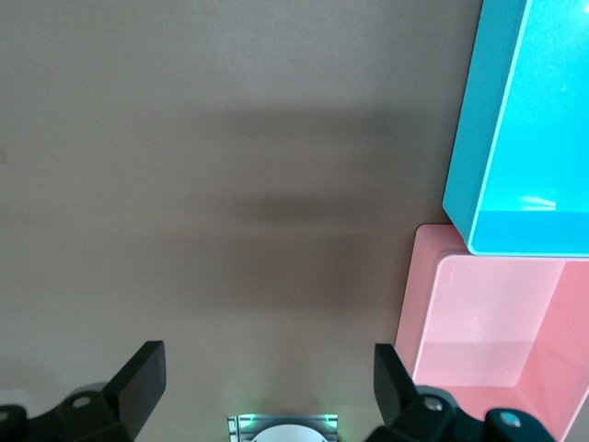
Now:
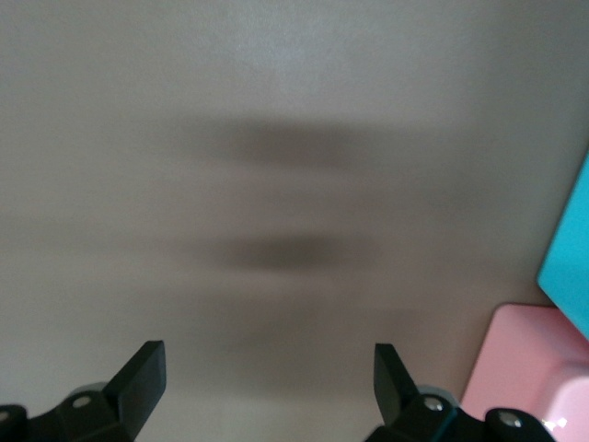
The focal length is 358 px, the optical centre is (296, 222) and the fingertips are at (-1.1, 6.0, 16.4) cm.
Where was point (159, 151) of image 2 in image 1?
[172, 138]
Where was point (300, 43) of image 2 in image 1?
[259, 50]
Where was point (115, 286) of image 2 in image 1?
[149, 238]
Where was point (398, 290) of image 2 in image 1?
[346, 221]
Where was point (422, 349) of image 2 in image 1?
[370, 263]
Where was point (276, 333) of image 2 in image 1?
[264, 263]
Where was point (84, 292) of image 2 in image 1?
[127, 243]
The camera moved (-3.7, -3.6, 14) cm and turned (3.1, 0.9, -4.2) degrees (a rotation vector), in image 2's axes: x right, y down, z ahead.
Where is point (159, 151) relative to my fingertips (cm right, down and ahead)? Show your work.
Same point in image 1: (172, 138)
Lens distortion: small
With the camera's turn undone = (172, 138) rotated by (-3.1, -0.9, 4.2) degrees = (173, 149)
Parallax in x = 173 - 159 = 14 px
Pixels from centre = 173 - 296 = -123 px
Depth = (focal length * move right - pixels from centre * move ahead) / parallax = (358 * (-3.7) - (-123) * 14) / 14 = (-1324.6 - (-1722)) / 14 = 397.4 / 14 = 28.4 cm
Right of the camera ~ -11.0 cm
Down from the camera ~ -5.7 cm
From the fingertips = (right, down, depth) - fingertips = (-11.0, -5.7, 28.4) - (-1.1, 6.0, 16.4) = (-9.9, -11.7, 12.0) cm
Between the fingers? no
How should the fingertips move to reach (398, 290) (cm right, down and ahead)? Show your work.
Same point in image 1: (346, 221)
Lens distortion: small
With the camera's turn undone = (346, 221) rotated by (-3.1, -0.9, 4.2) degrees = (340, 244)
Parallax in x = 340 - 398 = -58 px
Pixels from centre = 340 - 296 = 44 px
Depth = (focal length * move right - pixels from centre * move ahead) / parallax = (358 * (-3.7) - 44 * 14) / (-58) = (-1324.6 - 616) / (-58) = -1940.6 / (-58) = 33.5 cm
Right of the camera = (x - centre x) * depth / focal length = (398 - 296) * 33.5 / 358 = 9.5 cm
Down from the camera = (y - centre y) * depth / focal length = (290 - 222) * 33.5 / 358 = 6.4 cm
From the fingertips = (right, down, depth) - fingertips = (9.5, 6.4, 33.5) - (-1.1, 6.0, 16.4) = (10.6, 0.4, 17.1) cm
Between the fingers? no
